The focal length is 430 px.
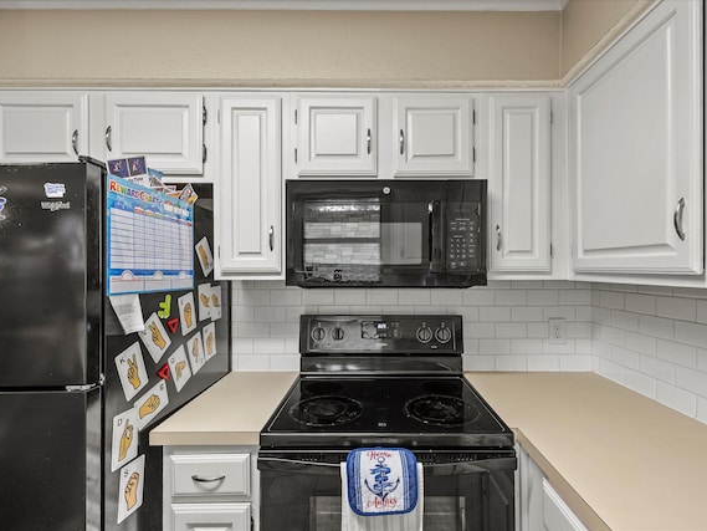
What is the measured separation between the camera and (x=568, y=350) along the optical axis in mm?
1999

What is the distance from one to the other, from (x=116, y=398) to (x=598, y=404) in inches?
61.8

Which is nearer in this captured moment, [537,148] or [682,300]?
[682,300]

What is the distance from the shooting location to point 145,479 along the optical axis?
1349 mm

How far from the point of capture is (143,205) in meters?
1.34

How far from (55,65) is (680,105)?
7.26 feet

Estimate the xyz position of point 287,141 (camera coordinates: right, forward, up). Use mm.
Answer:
(-258, 1721, 490)

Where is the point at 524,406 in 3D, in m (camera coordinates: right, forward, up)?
(0.61, 1.53, -0.50)

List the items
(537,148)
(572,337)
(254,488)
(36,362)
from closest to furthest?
(36,362)
(254,488)
(537,148)
(572,337)

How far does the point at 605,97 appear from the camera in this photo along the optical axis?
1.39m

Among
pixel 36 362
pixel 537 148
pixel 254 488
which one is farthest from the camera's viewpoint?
pixel 537 148

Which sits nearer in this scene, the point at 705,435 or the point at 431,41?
the point at 705,435

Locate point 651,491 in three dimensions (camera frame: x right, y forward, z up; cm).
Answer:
(66, 93, -50)

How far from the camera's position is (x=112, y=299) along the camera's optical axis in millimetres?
1194

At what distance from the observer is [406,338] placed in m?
1.94

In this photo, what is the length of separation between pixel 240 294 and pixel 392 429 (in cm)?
103

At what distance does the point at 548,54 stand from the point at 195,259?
65.4 inches

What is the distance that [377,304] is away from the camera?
6.62 feet

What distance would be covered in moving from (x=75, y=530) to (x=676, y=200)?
5.70 feet

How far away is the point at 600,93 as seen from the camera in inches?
55.9

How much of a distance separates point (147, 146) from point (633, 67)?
169 cm

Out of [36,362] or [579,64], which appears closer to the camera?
[36,362]

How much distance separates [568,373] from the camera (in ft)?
6.46
